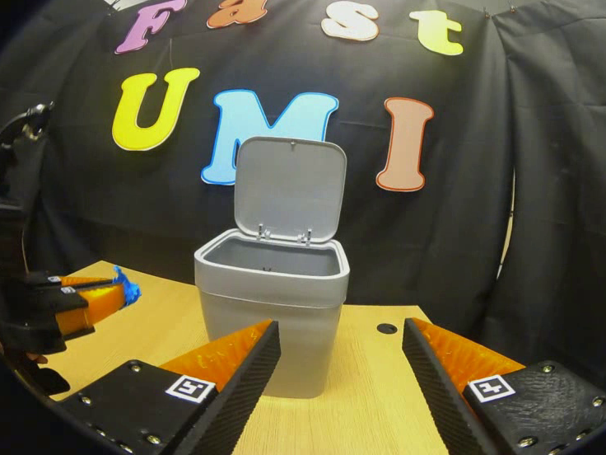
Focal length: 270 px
In camera coordinates, the bin seen at (272, 303) has a depth of 31 cm.
In camera coordinates, the spot at pixel (526, 330) has a depth of 50 cm.
In camera coordinates, the spot at pixel (187, 119) has a depth of 63 cm.
In camera coordinates, the spot at pixel (281, 261) has a depth of 50 cm.
